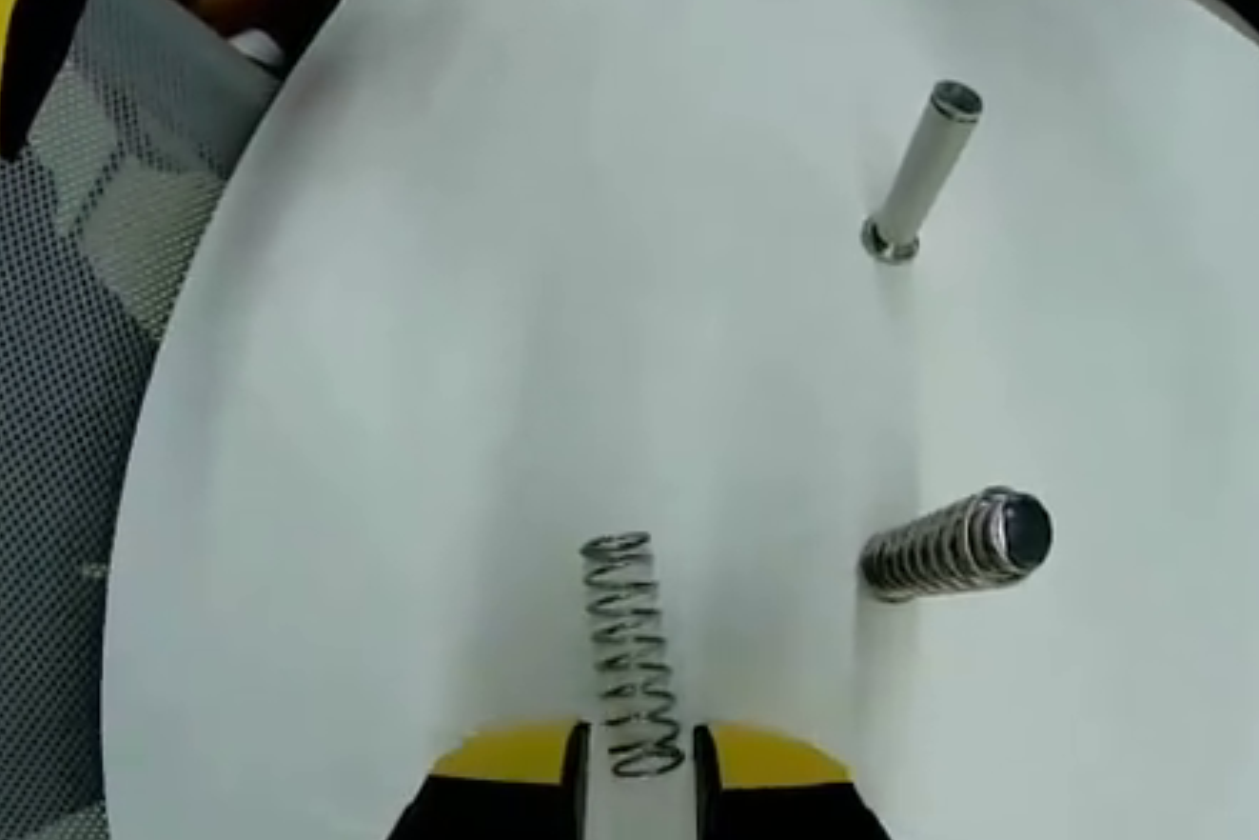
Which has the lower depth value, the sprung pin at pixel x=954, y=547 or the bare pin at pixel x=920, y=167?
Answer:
The sprung pin
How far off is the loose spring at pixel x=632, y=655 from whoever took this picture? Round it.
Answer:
About 13 cm
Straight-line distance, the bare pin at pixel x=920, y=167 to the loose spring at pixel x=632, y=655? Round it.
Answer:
About 13 cm
